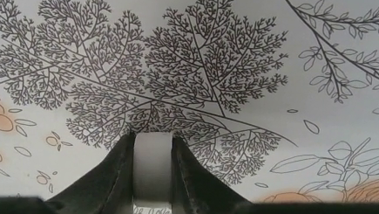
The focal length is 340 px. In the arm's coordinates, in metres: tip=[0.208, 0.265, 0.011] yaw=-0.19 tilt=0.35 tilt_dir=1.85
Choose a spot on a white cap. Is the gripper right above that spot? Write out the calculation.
White cap: pixel (153, 168)
Spot straight below the gripper: (152, 142)
Error right in the picture ≈ 0.004 m
Error up in the picture ≈ 0.003 m
Picture right, in the arm's axes = (cos(yaw), sin(yaw)) = (cos(-0.19), sin(-0.19)) = (0.982, -0.189)
Picture up, in the arm's axes = (-sin(yaw), cos(yaw)) = (0.189, 0.982)
Move = error right × picture right + error up × picture up = 0.004 × (0.982, -0.189) + 0.003 × (0.189, 0.982) = (0.004, 0.002) m
Target = tip + move = (0.208, 0.265) + (0.004, 0.002) = (0.212, 0.267) m
Distance to move = √(0.004² + 0.002²) = 0.004 m
Lined up (within 0.02 m)? 0.004 < 0.02, so yes
